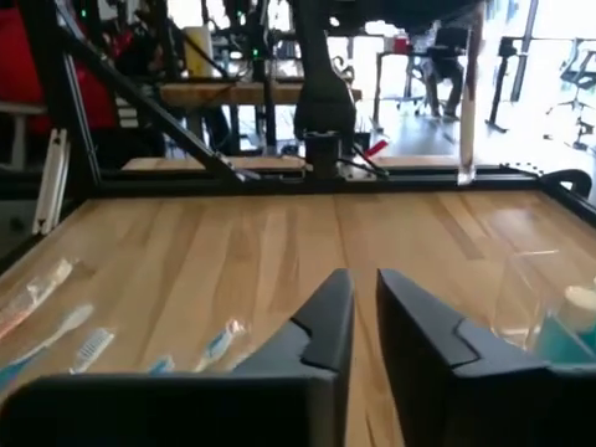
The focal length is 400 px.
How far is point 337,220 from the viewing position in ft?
1.830

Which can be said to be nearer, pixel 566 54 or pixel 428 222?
pixel 428 222

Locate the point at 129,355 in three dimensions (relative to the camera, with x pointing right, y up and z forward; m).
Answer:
(-0.137, -0.108, 0.344)

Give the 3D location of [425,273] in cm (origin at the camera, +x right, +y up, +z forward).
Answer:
(14.2, -5.6, 44.0)

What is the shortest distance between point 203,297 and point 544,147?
12.902ft

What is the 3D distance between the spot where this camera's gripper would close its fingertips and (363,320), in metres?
0.280

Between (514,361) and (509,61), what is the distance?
5187 mm

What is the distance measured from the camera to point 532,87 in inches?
172.72

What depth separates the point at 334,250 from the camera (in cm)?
48.7

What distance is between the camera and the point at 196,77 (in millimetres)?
1647

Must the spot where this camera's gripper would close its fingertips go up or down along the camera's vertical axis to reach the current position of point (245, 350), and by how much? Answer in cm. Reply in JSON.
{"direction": "down", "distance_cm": 8.9}

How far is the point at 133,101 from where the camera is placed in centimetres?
57.4

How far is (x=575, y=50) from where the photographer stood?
4.024 metres

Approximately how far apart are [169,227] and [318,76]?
29.2 cm

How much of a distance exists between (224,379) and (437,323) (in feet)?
0.151

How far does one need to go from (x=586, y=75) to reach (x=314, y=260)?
15.858 ft

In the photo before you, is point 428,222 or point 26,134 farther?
point 26,134

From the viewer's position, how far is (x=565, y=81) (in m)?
4.128

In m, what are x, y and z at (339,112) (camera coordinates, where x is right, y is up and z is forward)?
(0.061, 0.162, 0.583)

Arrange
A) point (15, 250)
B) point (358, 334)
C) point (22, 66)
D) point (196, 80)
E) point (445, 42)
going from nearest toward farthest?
point (358, 334) → point (15, 250) → point (196, 80) → point (22, 66) → point (445, 42)

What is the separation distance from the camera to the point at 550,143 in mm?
3590

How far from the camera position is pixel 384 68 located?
4.138 metres

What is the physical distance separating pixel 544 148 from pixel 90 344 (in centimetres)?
398.5

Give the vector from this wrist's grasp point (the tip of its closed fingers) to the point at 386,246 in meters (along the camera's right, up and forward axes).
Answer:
(0.090, -0.011, 0.385)

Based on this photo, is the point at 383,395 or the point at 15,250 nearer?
the point at 383,395

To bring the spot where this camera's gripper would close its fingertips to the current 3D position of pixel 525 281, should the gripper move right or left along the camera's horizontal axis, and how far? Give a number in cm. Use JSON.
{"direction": "right", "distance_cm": 22.9}

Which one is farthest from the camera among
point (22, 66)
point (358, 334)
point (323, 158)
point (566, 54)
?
point (566, 54)
